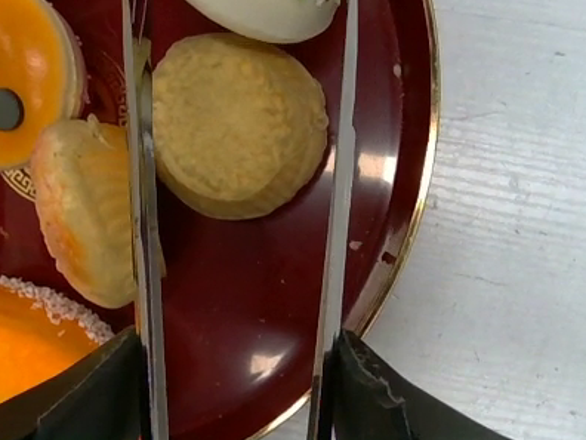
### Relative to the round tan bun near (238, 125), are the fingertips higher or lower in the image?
lower

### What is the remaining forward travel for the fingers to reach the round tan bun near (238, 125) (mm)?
78mm

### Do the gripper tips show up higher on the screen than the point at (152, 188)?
no

